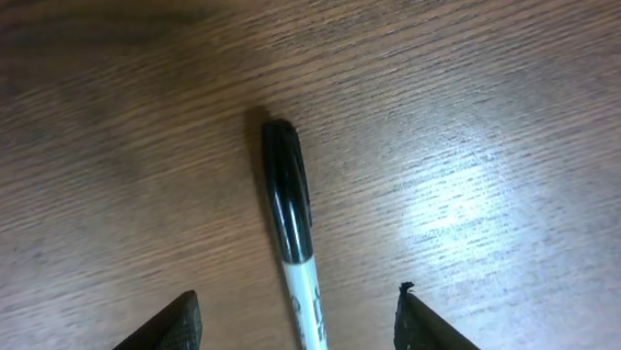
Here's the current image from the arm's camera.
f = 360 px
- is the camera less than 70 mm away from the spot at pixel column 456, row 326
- No
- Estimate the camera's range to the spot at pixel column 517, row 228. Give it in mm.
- ~147 mm
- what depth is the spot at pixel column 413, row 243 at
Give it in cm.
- ~14.5 cm
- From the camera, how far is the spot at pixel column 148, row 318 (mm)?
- ~147 mm
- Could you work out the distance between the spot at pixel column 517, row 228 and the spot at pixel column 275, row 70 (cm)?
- ~11.6 cm
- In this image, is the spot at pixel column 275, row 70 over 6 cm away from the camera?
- Yes
